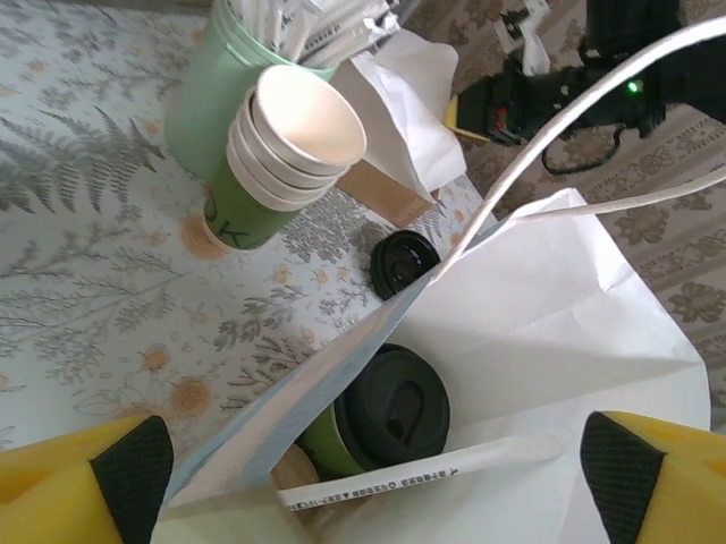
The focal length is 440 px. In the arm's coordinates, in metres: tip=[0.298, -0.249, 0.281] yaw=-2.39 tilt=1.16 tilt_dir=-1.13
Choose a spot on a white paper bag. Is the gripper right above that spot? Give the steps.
White paper bag: at (567, 294)
Where the gripper would land: (129, 528)
Offset right in the picture: about 0.150 m
Offset up in the picture: about 0.102 m
Picture right, in the arm's axes = (cos(yaw), sin(yaw)) = (cos(-2.39), sin(-2.39)) = (-0.731, -0.683)
Picture up, in the arm's axes = (-sin(yaw), cos(yaw)) = (0.683, -0.731)
Move = offset right * picture right + offset up * picture up = 0.150 * (-0.731, -0.683) + 0.102 * (0.683, -0.731) = (-0.040, -0.177) m
Target = tip + move = (0.298, -0.249) + (-0.040, -0.177) = (0.258, -0.426) m
Distance to move = sqrt((-0.040)^2 + (-0.177)^2) = 0.181 m
Lined up (within 0.02 m)? 0.181 >= 0.02, so no
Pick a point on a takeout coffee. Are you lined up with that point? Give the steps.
Takeout coffee: at (391, 425)
Where the gripper would land: (129, 528)
Offset right in the picture: about 0.114 m
Offset up in the picture: about 0.053 m
Picture right, in the arm's axes = (cos(yaw), sin(yaw)) = (cos(-2.39), sin(-2.39)) = (-0.731, -0.683)
Picture up, in the arm's axes = (-sin(yaw), cos(yaw)) = (0.683, -0.731)
Move = offset right * picture right + offset up * picture up = 0.114 * (-0.731, -0.683) + 0.053 * (0.683, -0.731) = (-0.047, -0.117) m
Target = tip + move = (0.298, -0.249) + (-0.047, -0.117) = (0.251, -0.366) m
Distance to move = sqrt((-0.047)^2 + (-0.117)^2) = 0.126 m
Lined up (within 0.02 m)? 0.126 >= 0.02, so no
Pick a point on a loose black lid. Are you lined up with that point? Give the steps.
Loose black lid: at (405, 261)
Where the gripper would land: (129, 528)
Offset right in the picture: about 0.214 m
Offset up in the picture: about 0.275 m
Picture right, in the arm's axes = (cos(yaw), sin(yaw)) = (cos(-2.39), sin(-2.39)) = (-0.731, -0.683)
Picture up, in the arm's axes = (-sin(yaw), cos(yaw)) = (0.683, -0.731)
Move = offset right * picture right + offset up * picture up = 0.214 * (-0.731, -0.683) + 0.275 * (0.683, -0.731) = (0.031, -0.347) m
Target = tip + move = (0.298, -0.249) + (0.031, -0.347) = (0.329, -0.596) m
Distance to move = sqrt(0.031^2 + (-0.347)^2) = 0.348 m
Lined up (within 0.02 m)? 0.348 >= 0.02, so no
